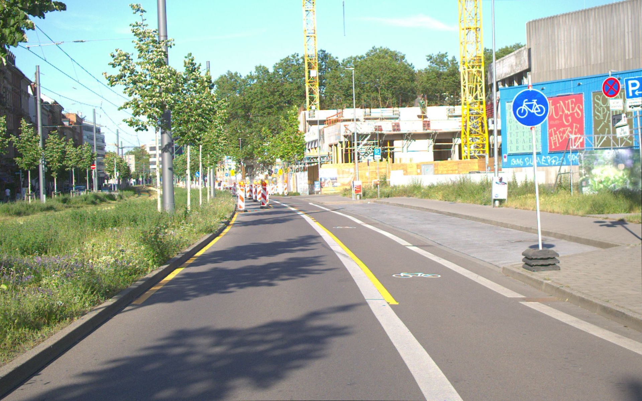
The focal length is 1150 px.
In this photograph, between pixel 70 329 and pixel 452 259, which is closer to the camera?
pixel 70 329

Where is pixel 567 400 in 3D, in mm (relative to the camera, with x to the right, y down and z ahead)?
(1723, 1404, 7932)

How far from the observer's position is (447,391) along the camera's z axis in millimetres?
8250

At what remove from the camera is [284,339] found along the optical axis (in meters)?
10.9

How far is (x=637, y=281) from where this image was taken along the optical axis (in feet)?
50.1

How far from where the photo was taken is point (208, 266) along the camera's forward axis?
64.6ft

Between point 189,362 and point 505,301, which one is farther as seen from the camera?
point 505,301

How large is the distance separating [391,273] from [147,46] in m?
15.6

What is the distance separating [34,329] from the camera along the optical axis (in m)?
10.6

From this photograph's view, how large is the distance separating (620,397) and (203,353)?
366 cm

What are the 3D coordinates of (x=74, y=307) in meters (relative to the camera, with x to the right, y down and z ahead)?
(-2.53, 1.14, 11.85)

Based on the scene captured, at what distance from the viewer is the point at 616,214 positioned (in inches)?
1278

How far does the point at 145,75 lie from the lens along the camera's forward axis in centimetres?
3128

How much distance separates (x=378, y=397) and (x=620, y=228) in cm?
2003

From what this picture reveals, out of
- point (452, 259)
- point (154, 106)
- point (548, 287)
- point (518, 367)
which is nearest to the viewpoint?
point (518, 367)

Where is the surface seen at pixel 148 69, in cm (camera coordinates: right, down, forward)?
(-475, -354, 3203)

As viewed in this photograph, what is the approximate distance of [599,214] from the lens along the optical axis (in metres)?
33.9

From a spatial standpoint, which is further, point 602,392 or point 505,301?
point 505,301

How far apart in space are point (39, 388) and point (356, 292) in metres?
7.51

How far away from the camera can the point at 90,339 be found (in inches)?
425

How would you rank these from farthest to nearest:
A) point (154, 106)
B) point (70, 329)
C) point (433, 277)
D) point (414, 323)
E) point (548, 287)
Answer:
point (154, 106) > point (433, 277) > point (548, 287) > point (414, 323) > point (70, 329)

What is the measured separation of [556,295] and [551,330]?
12.4 feet

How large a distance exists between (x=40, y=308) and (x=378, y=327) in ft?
11.3
